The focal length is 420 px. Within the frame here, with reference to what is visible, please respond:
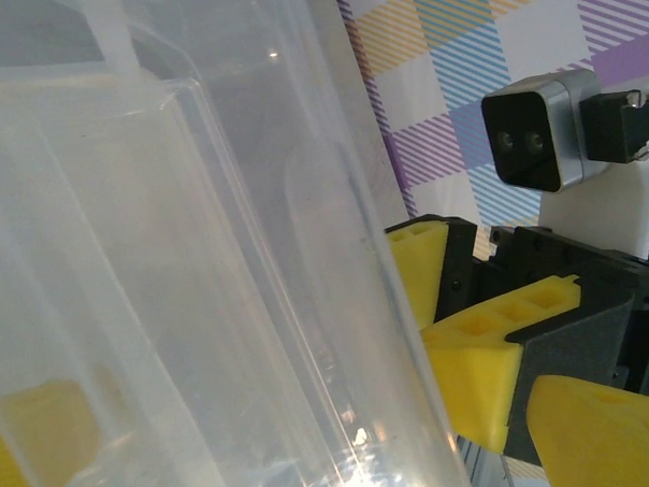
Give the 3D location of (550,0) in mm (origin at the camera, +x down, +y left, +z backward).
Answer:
(-296, -275, -514)

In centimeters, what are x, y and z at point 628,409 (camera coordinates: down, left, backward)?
(2.9, -5.3, -7.4)

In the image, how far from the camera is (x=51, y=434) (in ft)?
0.244

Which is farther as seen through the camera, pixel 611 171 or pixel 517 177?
pixel 517 177

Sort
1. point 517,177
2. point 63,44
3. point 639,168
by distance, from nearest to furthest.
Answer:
1. point 639,168
2. point 517,177
3. point 63,44

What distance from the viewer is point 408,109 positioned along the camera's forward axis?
628 millimetres

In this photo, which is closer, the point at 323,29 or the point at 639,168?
the point at 639,168

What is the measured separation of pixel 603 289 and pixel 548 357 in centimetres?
3.2

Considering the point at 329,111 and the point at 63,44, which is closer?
the point at 63,44

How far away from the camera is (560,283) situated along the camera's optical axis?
0.136 meters

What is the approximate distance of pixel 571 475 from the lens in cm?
8.1

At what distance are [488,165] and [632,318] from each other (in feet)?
1.643

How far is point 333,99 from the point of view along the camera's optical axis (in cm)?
47.5

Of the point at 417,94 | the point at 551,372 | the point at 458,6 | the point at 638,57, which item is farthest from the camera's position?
the point at 417,94

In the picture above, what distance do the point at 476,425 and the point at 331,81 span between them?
1.429 feet

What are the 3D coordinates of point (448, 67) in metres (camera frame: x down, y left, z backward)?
(-0.245, -0.173, -0.587)

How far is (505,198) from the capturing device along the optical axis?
1.979ft

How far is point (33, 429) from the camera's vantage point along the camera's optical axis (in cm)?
7.1

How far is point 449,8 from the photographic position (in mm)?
565

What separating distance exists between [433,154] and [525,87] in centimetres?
48.5

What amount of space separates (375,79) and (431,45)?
0.092 meters

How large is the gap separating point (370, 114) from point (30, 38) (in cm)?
41.1

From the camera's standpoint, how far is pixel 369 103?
56.5 cm
